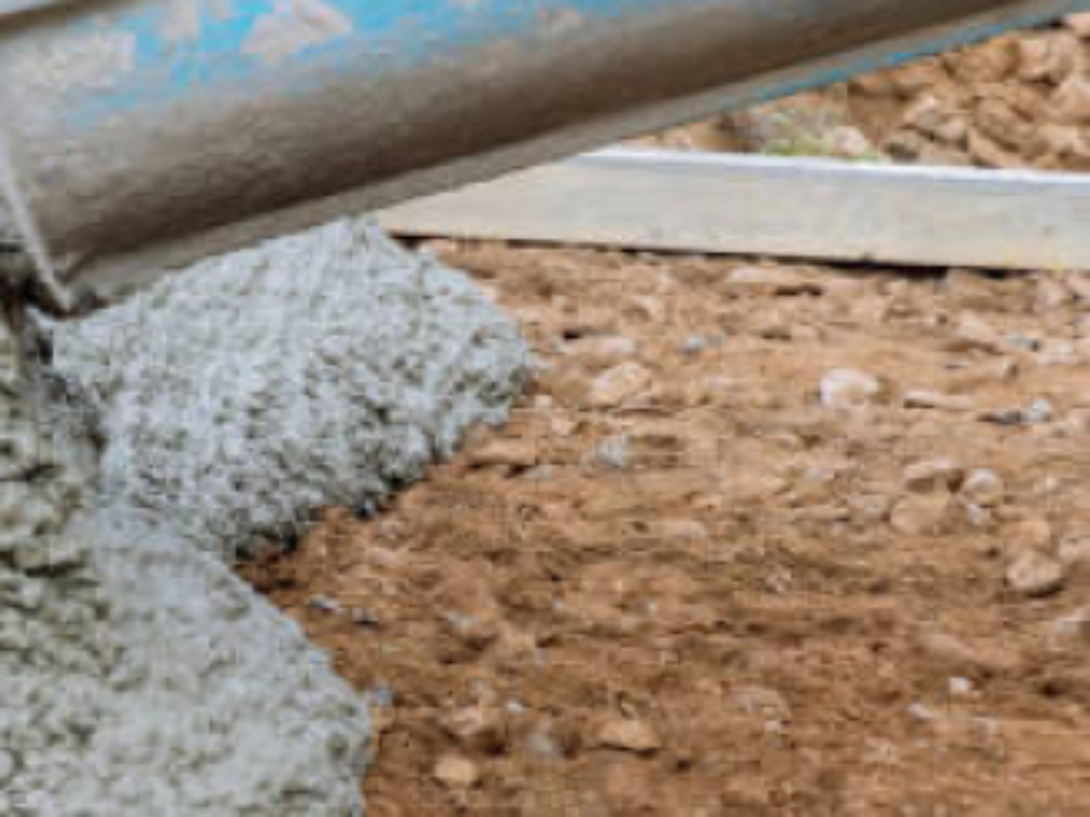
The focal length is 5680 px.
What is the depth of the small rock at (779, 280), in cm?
843.0
